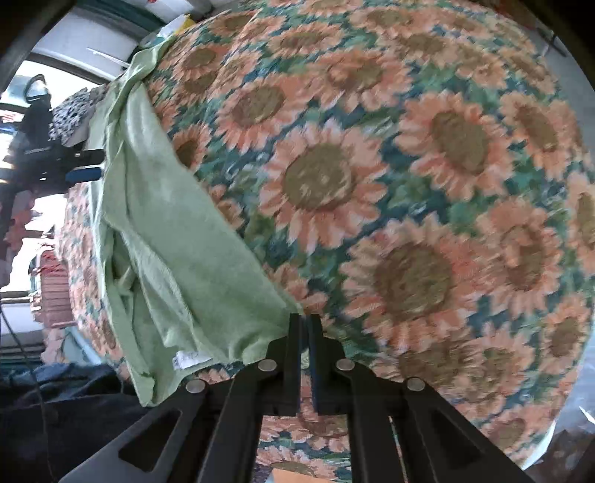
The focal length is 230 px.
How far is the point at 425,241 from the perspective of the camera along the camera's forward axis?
0.415 ft

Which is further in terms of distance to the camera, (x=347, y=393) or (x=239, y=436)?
(x=347, y=393)

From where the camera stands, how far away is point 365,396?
61mm

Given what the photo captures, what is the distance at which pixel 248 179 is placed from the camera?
0.556 ft

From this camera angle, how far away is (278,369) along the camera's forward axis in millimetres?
79

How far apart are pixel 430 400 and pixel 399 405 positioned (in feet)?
0.036

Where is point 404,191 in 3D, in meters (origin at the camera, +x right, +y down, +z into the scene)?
(0.068, -0.040, 0.131)

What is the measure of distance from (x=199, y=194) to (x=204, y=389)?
15.8 centimetres

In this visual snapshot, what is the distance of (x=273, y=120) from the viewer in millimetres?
165

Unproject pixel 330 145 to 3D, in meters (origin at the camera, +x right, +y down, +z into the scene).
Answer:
(0.023, -0.076, 0.148)

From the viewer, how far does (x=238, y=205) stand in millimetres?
172

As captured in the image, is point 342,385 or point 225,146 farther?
point 225,146

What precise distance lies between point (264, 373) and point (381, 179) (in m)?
0.129

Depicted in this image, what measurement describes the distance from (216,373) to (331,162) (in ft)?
0.620

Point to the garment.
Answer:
(178,253)

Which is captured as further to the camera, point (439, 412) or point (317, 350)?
point (317, 350)

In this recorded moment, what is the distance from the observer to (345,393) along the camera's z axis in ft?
0.220

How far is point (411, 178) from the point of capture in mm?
129
